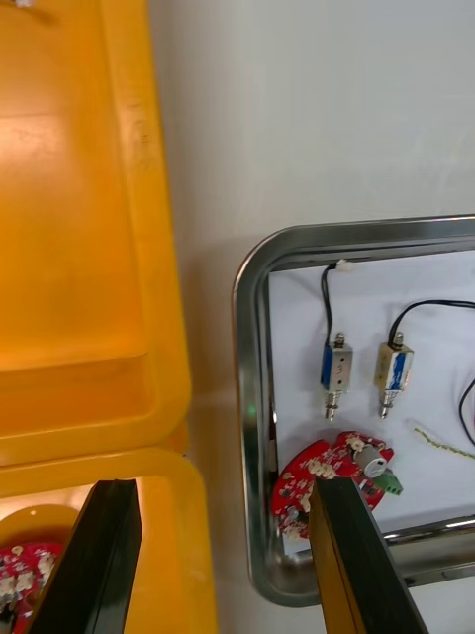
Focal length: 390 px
Query: Please report the distance between the lens and the surface at (226,572).
Result: 284 millimetres
Query: How far is the surface at (152,492) from me, looking through this camera?
Result: 257 millimetres
Query: Now find how far the surface at (226,572) is from the surface at (191,154).
Result: 289 millimetres
Query: If I'm looking through this camera, how far away is the surface at (248,77)?
Result: 208 millimetres
Query: i need the depth for the surface at (191,154)
Result: 213 millimetres
Query: Is the camera more than 90 millimetres away from the surface at (289,62)? Yes or no?
Result: Yes
